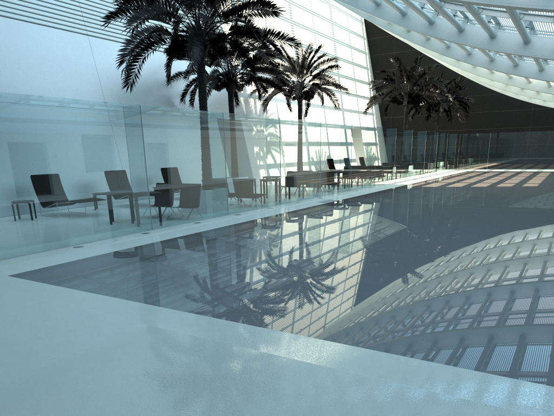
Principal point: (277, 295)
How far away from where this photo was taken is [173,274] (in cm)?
692

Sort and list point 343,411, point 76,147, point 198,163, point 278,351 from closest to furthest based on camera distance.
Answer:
1. point 343,411
2. point 278,351
3. point 76,147
4. point 198,163

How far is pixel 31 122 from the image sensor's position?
8.03 m

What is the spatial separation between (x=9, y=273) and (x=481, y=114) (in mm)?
37810

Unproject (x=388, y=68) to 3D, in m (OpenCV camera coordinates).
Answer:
(9.24, -18.77, 38.99)

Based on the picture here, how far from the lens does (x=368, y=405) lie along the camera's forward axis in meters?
3.17

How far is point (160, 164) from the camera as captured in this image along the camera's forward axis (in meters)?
10.7

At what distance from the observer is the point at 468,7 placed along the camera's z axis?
1073 centimetres

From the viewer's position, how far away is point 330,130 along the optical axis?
17.6 meters

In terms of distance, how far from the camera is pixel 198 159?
460 inches

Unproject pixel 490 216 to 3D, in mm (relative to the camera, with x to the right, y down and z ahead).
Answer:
(5438, -2023, 12017)

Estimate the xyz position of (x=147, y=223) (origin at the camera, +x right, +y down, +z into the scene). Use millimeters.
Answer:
(-2894, -1611, 10580)

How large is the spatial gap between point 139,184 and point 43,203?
229 cm

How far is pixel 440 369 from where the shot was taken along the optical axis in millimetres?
3742

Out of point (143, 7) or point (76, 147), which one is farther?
point (143, 7)

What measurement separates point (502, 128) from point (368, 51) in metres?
12.6

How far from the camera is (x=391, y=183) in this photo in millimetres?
23817

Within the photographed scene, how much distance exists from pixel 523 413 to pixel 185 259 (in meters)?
5.90

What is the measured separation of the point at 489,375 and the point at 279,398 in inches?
65.5

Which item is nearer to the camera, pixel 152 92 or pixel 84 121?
pixel 84 121

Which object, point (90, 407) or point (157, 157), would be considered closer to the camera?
point (90, 407)

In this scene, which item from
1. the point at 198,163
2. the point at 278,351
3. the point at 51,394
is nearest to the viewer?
the point at 51,394

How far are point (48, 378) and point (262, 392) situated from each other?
1.69 metres
